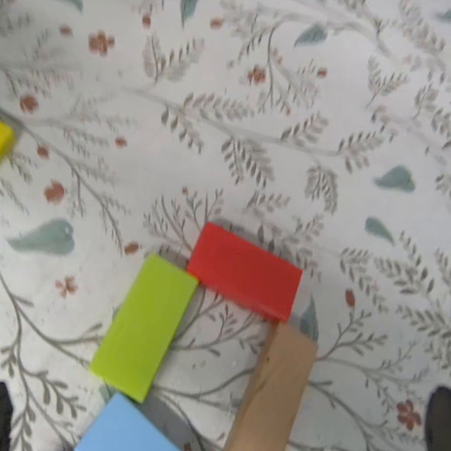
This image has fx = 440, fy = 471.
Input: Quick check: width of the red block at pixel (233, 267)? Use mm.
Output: 30 mm
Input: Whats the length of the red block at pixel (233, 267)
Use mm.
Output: 60 mm
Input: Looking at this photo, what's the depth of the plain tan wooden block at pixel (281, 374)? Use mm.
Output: 225 mm
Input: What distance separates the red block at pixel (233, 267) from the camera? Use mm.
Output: 240 mm
